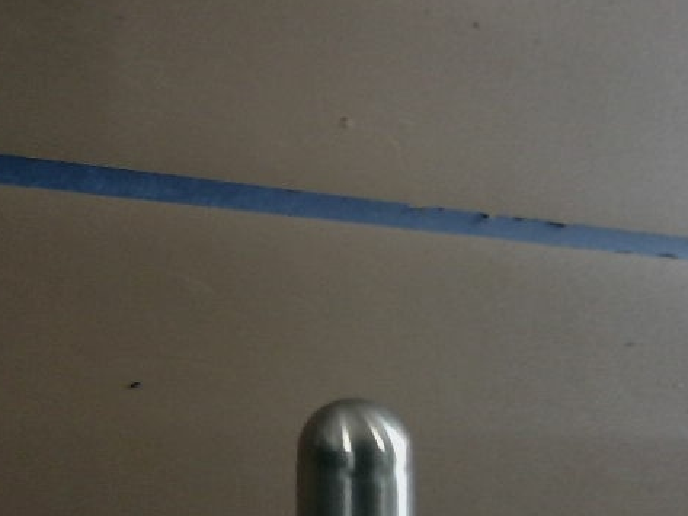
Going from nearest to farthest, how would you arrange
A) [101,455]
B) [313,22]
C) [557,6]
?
[101,455] → [313,22] → [557,6]

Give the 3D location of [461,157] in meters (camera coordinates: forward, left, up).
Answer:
(0.268, -0.046, 0.039)

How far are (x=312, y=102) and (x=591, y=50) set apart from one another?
128mm

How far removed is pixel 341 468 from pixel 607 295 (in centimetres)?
15.4

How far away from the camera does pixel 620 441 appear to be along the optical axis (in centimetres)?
28.1

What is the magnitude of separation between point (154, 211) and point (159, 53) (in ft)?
0.182

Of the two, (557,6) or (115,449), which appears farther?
(557,6)

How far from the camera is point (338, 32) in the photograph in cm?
25.5

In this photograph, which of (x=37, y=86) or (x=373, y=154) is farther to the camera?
(x=373, y=154)

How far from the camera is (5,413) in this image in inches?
8.07

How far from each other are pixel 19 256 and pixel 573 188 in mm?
213

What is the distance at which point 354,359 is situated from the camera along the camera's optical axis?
246 millimetres

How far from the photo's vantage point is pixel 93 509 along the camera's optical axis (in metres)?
0.212

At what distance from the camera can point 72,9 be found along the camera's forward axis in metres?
0.223

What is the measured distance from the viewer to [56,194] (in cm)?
21.6

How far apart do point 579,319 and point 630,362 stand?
0.100 feet

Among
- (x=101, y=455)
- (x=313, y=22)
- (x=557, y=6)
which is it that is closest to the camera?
(x=101, y=455)

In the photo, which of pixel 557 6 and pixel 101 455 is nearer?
pixel 101 455

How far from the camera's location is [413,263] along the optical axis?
257 millimetres

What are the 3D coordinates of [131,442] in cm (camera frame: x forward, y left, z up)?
(21.7, 7.0, -6.1)

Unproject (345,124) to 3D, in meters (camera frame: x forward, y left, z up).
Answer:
(0.253, 0.000, 0.050)

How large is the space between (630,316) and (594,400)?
0.039m

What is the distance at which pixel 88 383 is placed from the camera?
215 millimetres
